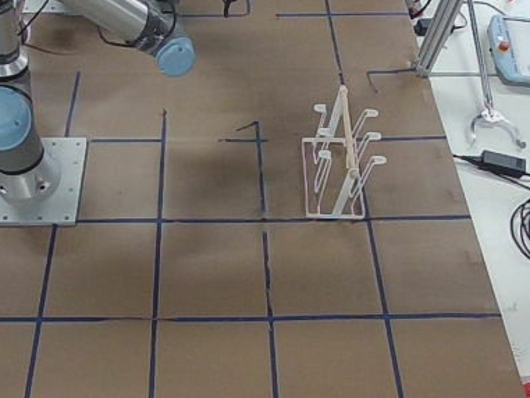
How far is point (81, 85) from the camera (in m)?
1.397
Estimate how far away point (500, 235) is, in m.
1.239
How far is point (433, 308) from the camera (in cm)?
106.7
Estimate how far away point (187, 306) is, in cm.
107.9
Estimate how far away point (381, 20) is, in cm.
151.8
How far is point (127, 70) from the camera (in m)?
1.427
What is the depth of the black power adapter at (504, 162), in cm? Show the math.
Edges: (482, 158), (526, 167)
True size ≈ 11.1 cm
Apparent size = √((526 - 482)² + (167 - 158)²) = 45 px
Focal length ≈ 510 px
Depth = focal length · true size / apparent size = 510 · 11.1 / 45 = 125.8 cm
